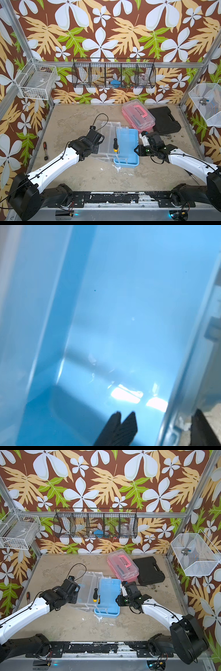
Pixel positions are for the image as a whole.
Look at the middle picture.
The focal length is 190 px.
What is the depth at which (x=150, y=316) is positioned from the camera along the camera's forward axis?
16.0 cm

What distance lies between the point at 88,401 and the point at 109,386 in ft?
0.10

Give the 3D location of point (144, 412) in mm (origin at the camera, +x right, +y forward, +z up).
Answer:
(30, 170, -61)

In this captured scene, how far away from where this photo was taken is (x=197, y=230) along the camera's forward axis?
130 mm

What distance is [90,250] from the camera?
0.19 m

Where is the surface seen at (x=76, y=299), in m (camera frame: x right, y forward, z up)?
(-0.032, 0.204, 0.035)

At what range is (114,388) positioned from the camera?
0.18m

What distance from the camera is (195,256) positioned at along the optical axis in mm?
133

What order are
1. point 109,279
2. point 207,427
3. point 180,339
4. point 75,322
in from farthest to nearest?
point 75,322
point 109,279
point 180,339
point 207,427

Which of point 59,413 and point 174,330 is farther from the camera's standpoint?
point 59,413

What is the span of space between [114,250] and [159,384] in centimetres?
11.7

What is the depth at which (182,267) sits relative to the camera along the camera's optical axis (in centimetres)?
14.0

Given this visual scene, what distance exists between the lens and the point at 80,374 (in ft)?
0.68

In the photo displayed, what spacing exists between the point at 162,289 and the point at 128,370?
0.236ft

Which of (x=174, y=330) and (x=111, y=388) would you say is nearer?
(x=174, y=330)

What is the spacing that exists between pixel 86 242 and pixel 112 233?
27 millimetres

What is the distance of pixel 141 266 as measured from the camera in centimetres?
16.0
